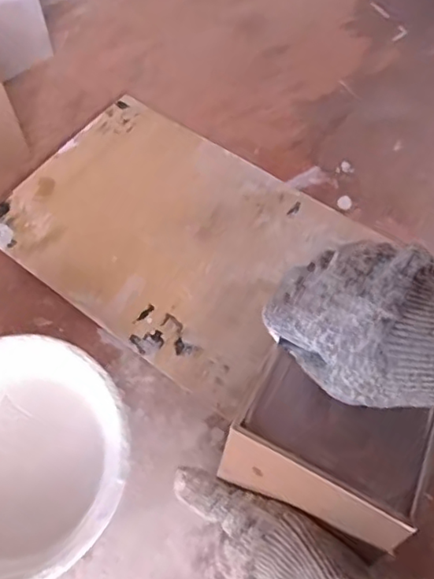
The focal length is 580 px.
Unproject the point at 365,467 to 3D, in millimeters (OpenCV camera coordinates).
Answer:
(87, 104, 361)

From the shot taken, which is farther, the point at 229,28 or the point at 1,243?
the point at 229,28

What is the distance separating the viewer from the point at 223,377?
49.9cm

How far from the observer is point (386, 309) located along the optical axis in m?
0.302

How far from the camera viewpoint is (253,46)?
678 mm

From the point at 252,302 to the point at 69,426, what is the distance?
18.9 centimetres

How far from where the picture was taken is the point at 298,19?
70.4cm

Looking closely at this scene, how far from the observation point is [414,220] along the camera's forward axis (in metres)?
0.576

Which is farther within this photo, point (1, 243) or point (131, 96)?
point (131, 96)

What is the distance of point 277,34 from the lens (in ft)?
2.279

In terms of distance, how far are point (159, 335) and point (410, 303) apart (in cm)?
25.5

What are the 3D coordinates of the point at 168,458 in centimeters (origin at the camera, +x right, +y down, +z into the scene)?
(-3.9, 13.3, 47.1)

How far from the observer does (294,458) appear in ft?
1.142

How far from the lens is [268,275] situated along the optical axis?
54.0 cm

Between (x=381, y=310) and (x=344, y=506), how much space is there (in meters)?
0.122

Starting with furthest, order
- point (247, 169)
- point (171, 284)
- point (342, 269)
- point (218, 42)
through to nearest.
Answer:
point (218, 42), point (247, 169), point (171, 284), point (342, 269)

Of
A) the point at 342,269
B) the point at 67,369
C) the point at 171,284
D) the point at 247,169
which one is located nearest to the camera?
the point at 342,269

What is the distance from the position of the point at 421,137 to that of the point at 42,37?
0.433 m

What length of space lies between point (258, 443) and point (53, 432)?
0.186 metres

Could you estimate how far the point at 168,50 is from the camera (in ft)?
2.197

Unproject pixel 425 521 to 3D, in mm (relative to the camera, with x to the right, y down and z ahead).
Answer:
(154, 171, 461)

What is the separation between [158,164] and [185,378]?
0.229 metres

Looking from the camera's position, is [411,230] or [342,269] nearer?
[342,269]
